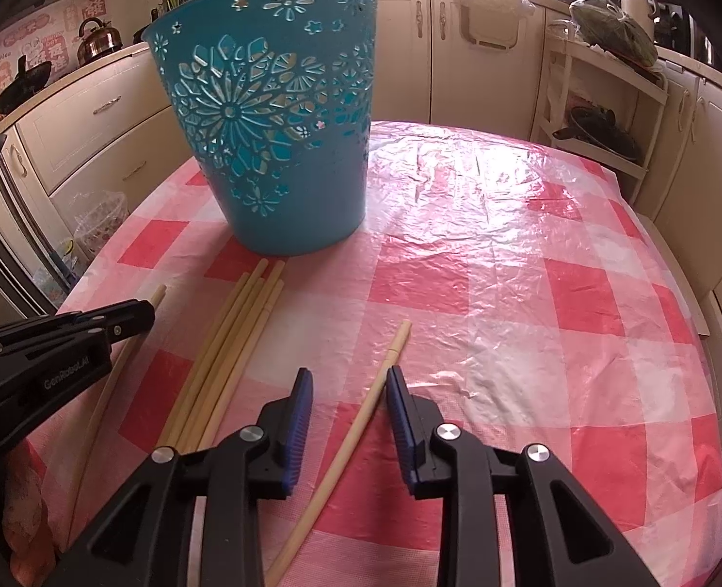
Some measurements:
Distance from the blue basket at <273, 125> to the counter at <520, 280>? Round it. ~16 centimetres
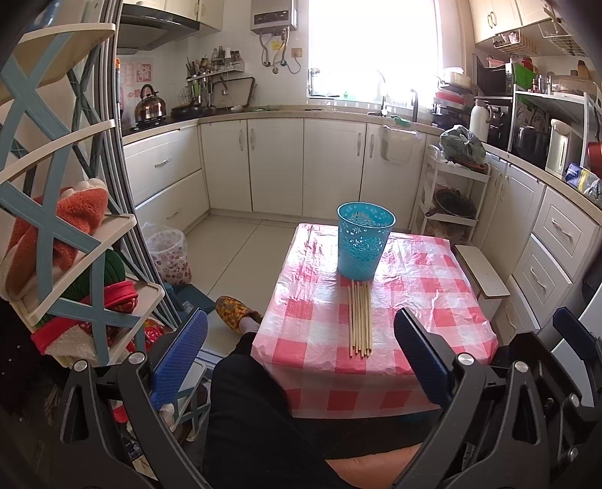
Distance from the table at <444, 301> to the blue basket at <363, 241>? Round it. ~26 centimetres
